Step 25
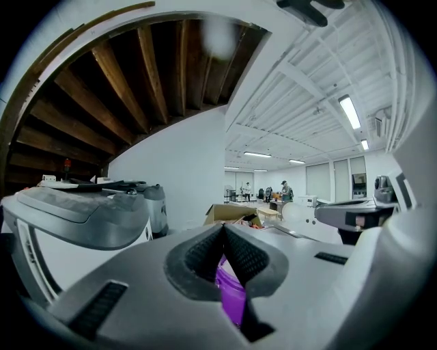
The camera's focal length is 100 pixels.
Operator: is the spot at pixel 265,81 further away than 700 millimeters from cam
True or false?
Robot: True
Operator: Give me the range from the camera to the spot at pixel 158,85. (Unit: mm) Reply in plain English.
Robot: The spot at pixel 158,85 is at a depth of 690 millimeters.
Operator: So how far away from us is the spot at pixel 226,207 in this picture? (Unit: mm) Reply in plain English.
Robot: The distance between the lens and the spot at pixel 226,207 is 1026 millimeters.
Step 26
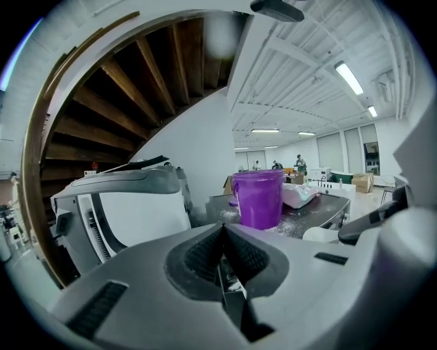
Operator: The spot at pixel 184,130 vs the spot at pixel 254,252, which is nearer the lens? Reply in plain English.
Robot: Between the spot at pixel 254,252 and the spot at pixel 184,130, the nearer to the camera turns out to be the spot at pixel 254,252.
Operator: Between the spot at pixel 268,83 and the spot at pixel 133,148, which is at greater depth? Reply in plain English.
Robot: Given the spot at pixel 268,83 and the spot at pixel 133,148, the farther one from the lens is the spot at pixel 268,83.
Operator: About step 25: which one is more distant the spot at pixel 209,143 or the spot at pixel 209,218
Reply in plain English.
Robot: Of the two, the spot at pixel 209,143 and the spot at pixel 209,218, the farther is the spot at pixel 209,143.
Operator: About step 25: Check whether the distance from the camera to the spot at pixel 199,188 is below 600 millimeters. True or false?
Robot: False
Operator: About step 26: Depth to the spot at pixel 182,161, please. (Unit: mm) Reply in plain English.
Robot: The camera is separated from the spot at pixel 182,161 by 1506 millimeters.
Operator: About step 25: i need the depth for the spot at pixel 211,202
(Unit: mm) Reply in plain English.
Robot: The spot at pixel 211,202 lies at roughly 1533 millimeters from the camera.
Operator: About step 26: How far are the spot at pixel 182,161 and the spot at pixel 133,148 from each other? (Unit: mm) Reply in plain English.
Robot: The spot at pixel 182,161 and the spot at pixel 133,148 are 799 millimeters apart.
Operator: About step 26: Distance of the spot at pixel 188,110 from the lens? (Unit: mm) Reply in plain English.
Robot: Relative to the camera, the spot at pixel 188,110 sits at a depth of 1431 millimeters.
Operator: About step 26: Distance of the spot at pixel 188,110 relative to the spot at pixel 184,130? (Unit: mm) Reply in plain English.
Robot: The straight-line distance between the spot at pixel 184,130 and the spot at pixel 188,110 is 334 millimeters.
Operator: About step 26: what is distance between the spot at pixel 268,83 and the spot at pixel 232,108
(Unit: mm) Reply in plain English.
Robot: The Euclidean distance from the spot at pixel 268,83 to the spot at pixel 232,108 measures 912 millimeters.
